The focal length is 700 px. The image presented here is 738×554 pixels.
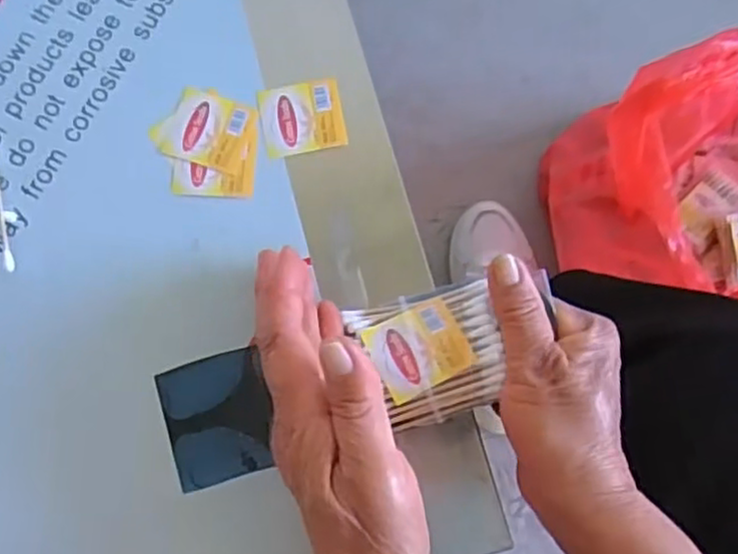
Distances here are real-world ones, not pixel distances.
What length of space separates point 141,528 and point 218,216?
6.26 inches

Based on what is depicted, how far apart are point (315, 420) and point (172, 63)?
0.734 ft

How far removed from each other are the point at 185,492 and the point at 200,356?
6.6 cm

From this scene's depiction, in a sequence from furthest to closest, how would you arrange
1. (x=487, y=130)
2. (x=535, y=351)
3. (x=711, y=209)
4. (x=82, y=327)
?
(x=487, y=130) > (x=711, y=209) > (x=82, y=327) > (x=535, y=351)

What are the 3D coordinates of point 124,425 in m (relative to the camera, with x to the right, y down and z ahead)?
(-0.121, 0.073, 0.346)

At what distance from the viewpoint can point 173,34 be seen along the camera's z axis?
1.267ft

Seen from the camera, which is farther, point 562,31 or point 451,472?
point 562,31

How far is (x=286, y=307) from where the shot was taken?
296 mm

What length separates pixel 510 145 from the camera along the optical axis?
82.4 cm

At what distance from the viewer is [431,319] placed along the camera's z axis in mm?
338

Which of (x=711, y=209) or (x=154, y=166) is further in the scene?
(x=711, y=209)

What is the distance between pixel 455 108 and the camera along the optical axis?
841 mm

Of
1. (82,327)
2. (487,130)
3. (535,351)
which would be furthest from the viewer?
(487,130)

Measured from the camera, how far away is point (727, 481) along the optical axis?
311 mm

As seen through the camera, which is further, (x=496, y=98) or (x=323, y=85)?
(x=496, y=98)

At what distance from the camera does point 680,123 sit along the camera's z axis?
66.4 cm

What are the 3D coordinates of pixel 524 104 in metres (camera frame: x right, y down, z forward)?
(0.186, -0.207, 0.842)

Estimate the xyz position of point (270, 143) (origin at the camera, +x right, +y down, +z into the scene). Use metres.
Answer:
(-0.052, -0.071, 0.372)

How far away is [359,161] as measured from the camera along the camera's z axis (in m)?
0.37

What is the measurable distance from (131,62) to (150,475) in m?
0.22

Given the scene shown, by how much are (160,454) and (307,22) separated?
0.798ft

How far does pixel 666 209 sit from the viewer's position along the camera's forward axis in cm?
57.0

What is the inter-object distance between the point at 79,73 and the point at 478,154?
527 mm
